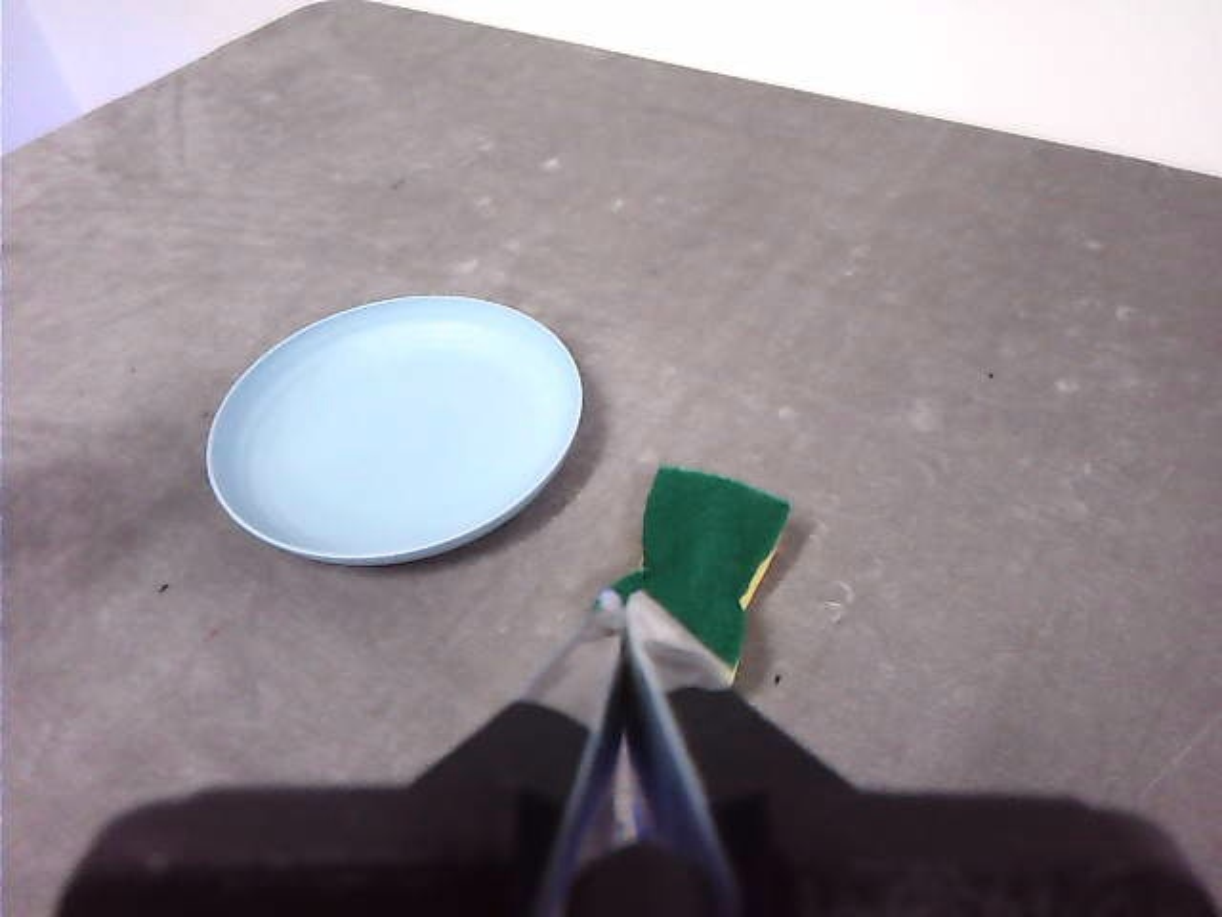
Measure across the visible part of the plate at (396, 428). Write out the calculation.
Physical size ≈ 20.0 cm
Opposite edges: (209, 477), (579, 384)
Size in the image = √((579 - 209)² + (477 - 384)²) = 382 px
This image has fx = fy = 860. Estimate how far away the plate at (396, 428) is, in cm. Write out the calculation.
Depth = focal length · physical size / size in the image = 860 · 20.0 / 382 = 45.0 cm
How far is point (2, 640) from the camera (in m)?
0.411
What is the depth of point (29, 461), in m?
0.491
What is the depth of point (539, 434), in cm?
47.2
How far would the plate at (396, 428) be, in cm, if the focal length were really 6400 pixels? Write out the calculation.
Depth = focal length · physical size / size in the image = 6400 · 20.0 / 382 = 335.1 cm
